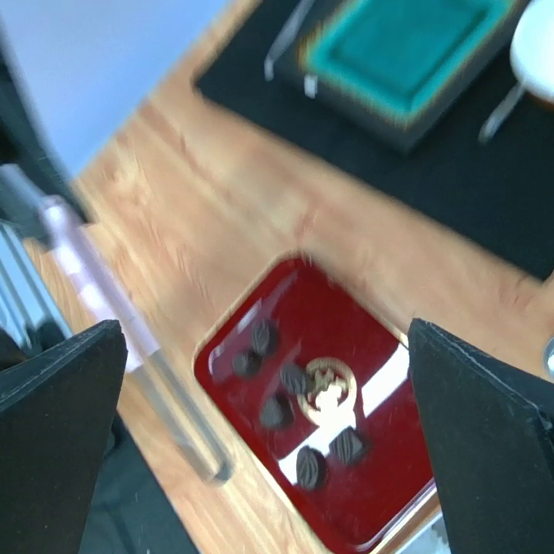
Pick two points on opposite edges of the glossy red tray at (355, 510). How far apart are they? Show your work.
Physical size: about 24.4 cm
Opposite edges: (248, 295), (414, 511)
Apparent size = sqrt((414 - 248)^2 + (511 - 295)^2) = 272 px
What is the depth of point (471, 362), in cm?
10.3
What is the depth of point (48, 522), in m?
0.098
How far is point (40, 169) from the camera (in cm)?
24.8
